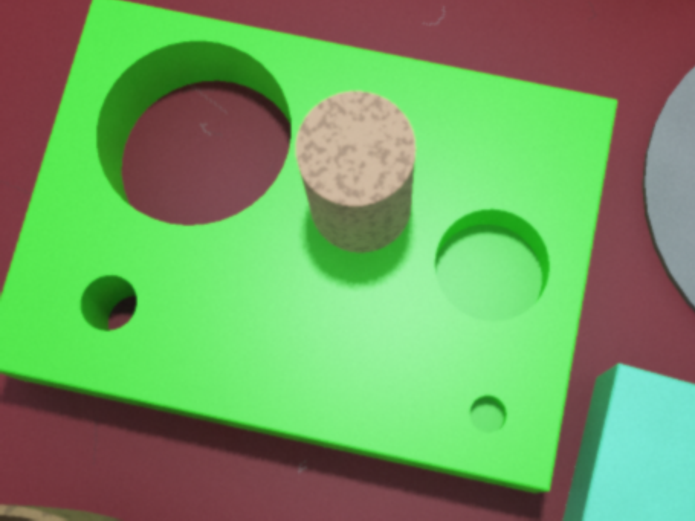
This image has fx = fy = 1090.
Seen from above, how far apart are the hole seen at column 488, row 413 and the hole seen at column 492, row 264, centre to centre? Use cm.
3.8 centimetres
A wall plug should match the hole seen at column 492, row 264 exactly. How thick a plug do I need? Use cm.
3.0 centimetres
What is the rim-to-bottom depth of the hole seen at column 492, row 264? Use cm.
1.6 centimetres
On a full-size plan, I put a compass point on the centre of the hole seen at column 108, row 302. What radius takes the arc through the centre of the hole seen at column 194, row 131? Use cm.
5.0 centimetres
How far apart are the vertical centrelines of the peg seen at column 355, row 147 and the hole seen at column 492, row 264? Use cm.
3.7 centimetres
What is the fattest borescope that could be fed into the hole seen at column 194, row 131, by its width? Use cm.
5.2 centimetres
